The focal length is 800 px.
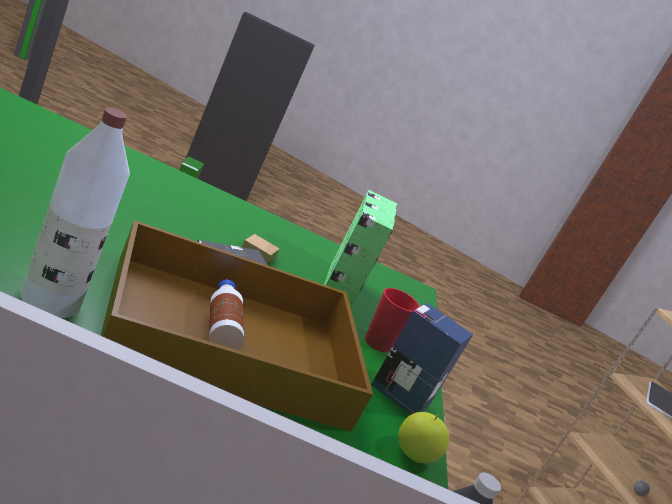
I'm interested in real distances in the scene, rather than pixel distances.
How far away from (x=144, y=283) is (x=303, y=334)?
29.0cm

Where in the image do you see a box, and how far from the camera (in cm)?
[362, 245], 151.7 cm

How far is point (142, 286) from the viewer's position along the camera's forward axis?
4.301 feet

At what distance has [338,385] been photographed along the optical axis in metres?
1.18

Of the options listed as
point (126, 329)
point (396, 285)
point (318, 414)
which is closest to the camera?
point (126, 329)

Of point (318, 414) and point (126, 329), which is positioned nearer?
point (126, 329)

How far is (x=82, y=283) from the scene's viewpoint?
1.14m

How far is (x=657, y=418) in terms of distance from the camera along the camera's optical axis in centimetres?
198.7

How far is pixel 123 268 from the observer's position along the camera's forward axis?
1.19m

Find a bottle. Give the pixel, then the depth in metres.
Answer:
(226, 316), 1.241 metres

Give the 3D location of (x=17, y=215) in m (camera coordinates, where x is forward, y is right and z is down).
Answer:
(1.337, -0.538, -0.062)

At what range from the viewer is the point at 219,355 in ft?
3.70

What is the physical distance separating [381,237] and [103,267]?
51.2 centimetres

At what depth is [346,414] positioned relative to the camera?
1205 mm

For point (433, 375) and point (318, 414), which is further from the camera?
point (433, 375)

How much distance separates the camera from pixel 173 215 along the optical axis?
5.231 feet

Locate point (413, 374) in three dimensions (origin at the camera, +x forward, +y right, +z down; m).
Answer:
(1.322, 0.129, 0.203)

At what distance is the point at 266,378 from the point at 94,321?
27.1cm

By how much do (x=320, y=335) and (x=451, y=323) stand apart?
0.24 m
